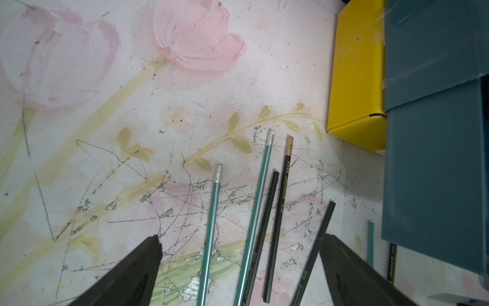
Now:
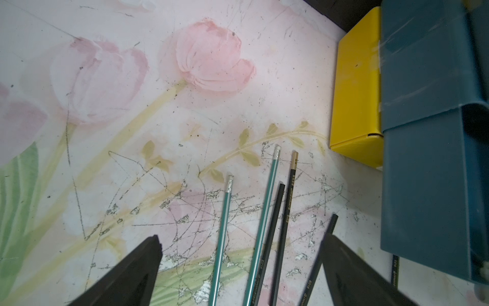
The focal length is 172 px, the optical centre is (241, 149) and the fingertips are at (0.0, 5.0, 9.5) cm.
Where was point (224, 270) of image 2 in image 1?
[213, 265]
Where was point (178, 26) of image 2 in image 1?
out of view
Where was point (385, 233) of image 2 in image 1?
[387, 222]
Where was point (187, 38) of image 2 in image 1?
[165, 8]
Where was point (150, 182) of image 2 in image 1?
[127, 174]
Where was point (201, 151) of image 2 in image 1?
[185, 137]
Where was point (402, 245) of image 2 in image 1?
[405, 235]
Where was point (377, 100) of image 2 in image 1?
[380, 77]
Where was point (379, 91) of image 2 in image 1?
[382, 66]
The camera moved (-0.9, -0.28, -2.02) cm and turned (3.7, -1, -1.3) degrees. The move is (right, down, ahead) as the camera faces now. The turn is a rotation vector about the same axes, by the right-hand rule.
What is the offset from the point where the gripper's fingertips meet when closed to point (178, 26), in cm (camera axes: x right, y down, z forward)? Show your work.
In image 1: out of view, so can't triangulate
Depth ≈ 23.5 cm
Right of the camera ≈ -8.5 cm
Down from the camera ≈ -15.8 cm
From the fingertips = (right, down, depth) − fingertips = (-8.5, -15.8, 23.5) − (0.0, 5.0, 9.5) = (-8.5, -20.8, 14.0) cm
Would closing now pinch that exact spot? no
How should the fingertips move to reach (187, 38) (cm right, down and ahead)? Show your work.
In image 1: (165, 8)
Lens distortion: small
With the camera's turn undone = (165, 8) rotated by (-3.7, 1, 1.3) degrees = (175, 25)
Shift in y = 25 − 38 = -13 px
Pixels from centre = 25 − 149 = -124 px
Depth = (focal length × move down − pixels from centre × move ahead) ÷ shift = (172 × (-0.28) − (-124) × (-2.02)) ÷ (-13) = (-48.16 − 250.48) ÷ (-13) = -298.64 ÷ (-13) = 23.0 cm
Right of the camera ≈ -7.2 cm
Down from the camera ≈ -13.9 cm
From the fingertips = (right, down, depth) − fingertips = (-7.2, -13.9, 23.0) − (0.0, 5.0, 9.5) = (-7.2, -18.9, 13.5) cm
Would closing now pinch that exact spot? no
